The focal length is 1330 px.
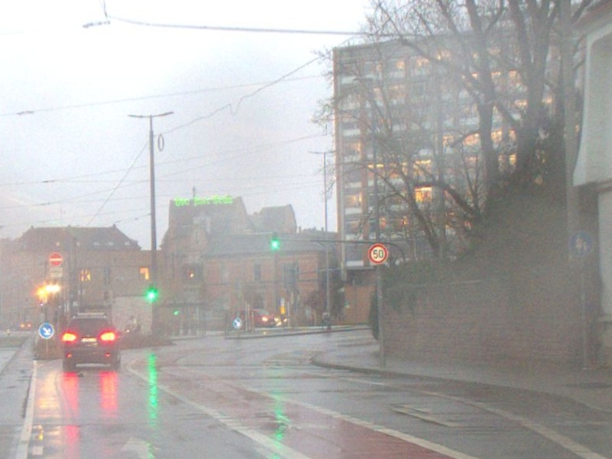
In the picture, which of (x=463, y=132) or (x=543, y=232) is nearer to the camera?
(x=543, y=232)

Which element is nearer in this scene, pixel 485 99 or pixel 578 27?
pixel 578 27

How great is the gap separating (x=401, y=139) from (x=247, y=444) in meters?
26.5

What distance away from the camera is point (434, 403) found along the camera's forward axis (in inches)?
1615

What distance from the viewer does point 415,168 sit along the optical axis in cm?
4802

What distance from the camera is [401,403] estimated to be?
4122 centimetres

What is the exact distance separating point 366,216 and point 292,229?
7.68 feet

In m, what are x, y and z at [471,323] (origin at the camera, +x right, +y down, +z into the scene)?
(4.93, 2.70, 40.30)

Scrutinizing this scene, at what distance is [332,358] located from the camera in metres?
41.4

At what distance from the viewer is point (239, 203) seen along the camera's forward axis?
4150 centimetres

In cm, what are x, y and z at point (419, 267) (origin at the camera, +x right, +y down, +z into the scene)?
(430, 138, 5130)

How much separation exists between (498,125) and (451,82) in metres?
3.70

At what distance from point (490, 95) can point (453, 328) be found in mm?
8513

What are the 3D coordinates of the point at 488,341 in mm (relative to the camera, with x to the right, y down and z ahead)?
(5541, 3275, 41033)

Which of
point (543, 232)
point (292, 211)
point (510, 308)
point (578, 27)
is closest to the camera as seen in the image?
point (578, 27)

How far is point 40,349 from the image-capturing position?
177 ft

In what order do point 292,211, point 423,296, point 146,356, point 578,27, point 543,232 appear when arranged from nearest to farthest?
point 578,27, point 543,232, point 292,211, point 423,296, point 146,356

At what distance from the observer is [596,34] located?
3249cm

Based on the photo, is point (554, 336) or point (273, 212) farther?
point (273, 212)

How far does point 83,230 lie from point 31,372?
761 cm

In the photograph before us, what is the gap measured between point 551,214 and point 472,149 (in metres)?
3.09

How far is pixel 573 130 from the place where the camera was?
35.8 meters

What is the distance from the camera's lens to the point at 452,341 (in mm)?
42141
